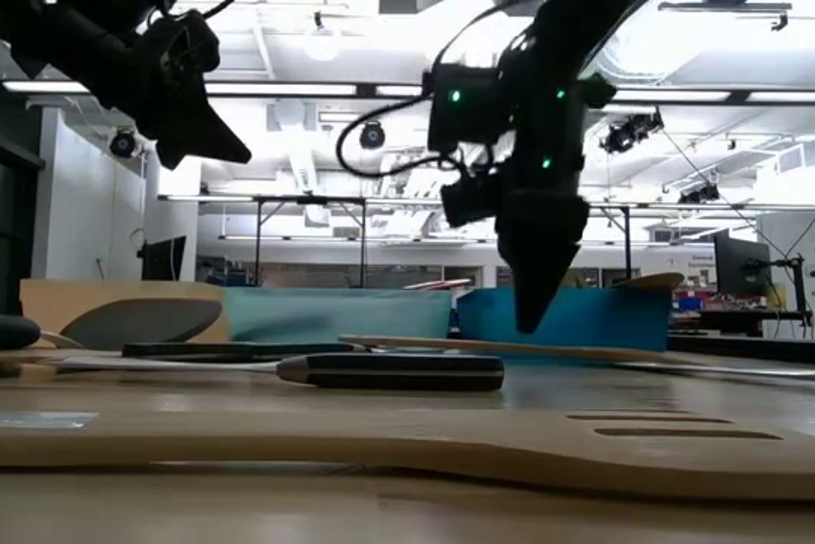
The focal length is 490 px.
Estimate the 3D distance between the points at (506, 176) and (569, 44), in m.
0.115
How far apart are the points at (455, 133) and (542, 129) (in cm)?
7.0
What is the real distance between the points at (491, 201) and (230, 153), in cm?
23.5
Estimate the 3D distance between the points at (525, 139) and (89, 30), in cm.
38.0
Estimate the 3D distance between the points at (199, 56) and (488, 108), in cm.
27.0
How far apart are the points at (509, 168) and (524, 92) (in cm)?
6.9
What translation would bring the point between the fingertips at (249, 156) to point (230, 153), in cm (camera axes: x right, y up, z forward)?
-1.6, 0.1, -0.9
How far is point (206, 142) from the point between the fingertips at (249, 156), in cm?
4.1
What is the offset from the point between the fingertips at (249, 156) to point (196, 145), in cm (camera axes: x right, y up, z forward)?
-4.8, 0.9, -0.4
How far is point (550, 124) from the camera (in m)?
0.401
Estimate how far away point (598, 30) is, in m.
0.398
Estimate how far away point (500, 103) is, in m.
0.408
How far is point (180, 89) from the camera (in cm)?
41.8
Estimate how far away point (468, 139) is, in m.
0.431
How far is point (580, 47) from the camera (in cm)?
39.9
